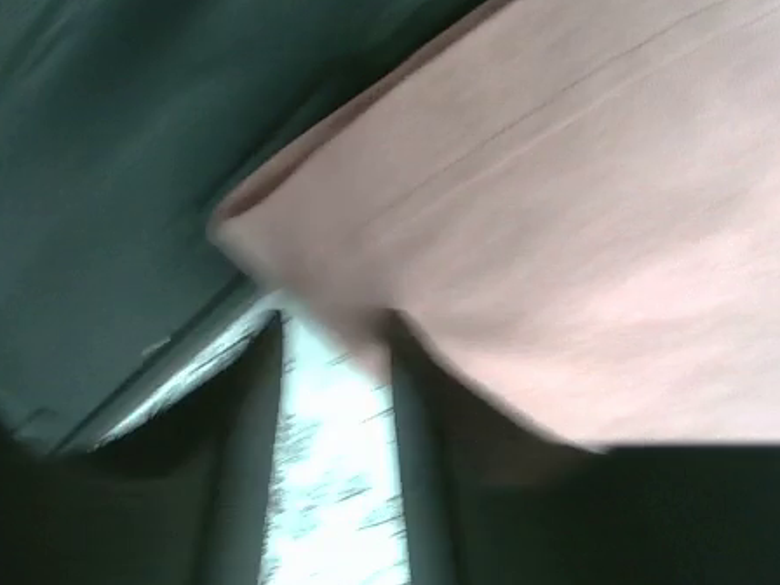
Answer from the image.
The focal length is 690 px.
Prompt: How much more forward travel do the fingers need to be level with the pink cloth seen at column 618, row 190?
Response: 0.014 meters

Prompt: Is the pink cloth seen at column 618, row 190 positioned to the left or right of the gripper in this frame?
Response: Right

